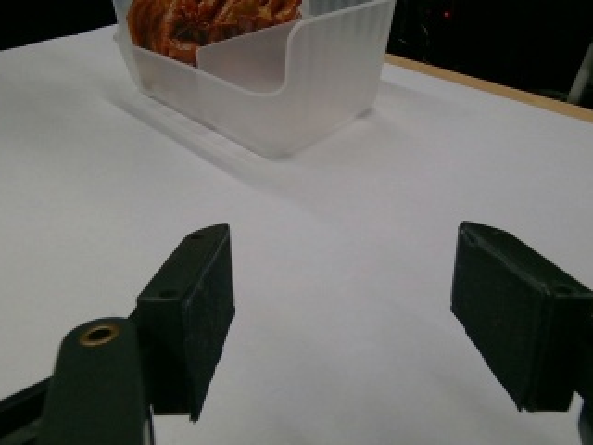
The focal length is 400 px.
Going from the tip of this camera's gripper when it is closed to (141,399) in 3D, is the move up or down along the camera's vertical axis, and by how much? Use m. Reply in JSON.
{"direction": "down", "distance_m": 0.017}

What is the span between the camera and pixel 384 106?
1.175 ft

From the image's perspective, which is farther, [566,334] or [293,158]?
[293,158]

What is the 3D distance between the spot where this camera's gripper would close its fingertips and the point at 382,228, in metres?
0.13

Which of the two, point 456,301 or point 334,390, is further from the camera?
point 334,390

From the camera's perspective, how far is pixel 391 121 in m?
0.34

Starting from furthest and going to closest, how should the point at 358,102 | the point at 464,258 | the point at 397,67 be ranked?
the point at 397,67 → the point at 358,102 → the point at 464,258

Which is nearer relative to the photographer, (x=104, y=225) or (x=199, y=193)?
(x=104, y=225)

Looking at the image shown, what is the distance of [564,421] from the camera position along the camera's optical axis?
152mm

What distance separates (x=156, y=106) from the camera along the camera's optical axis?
371mm

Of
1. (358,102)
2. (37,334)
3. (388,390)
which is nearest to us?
(388,390)

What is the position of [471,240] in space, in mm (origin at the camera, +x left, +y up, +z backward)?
(-41, -4, -93)

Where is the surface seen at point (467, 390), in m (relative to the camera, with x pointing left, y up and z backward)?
(-0.071, -0.069, -0.163)

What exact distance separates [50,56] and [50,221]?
32.4 cm

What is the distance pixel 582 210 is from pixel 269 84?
0.26 metres

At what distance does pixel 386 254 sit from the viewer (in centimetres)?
22.2

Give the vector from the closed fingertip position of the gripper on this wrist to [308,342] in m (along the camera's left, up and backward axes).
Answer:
(0.007, -0.048, -0.071)

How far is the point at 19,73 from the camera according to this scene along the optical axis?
1.436ft

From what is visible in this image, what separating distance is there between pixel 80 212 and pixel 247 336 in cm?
14.7

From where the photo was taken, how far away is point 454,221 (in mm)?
241

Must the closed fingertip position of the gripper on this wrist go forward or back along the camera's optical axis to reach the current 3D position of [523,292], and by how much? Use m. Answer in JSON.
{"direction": "back", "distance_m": 0.039}

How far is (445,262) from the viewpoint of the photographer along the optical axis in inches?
8.52

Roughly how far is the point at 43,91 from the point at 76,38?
0.17 metres

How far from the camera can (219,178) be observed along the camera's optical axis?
0.28m

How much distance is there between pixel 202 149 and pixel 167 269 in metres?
0.25

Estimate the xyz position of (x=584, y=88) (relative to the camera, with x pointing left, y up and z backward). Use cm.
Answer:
(-101.5, 47.3, -137.5)

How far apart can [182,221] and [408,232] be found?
0.14 metres
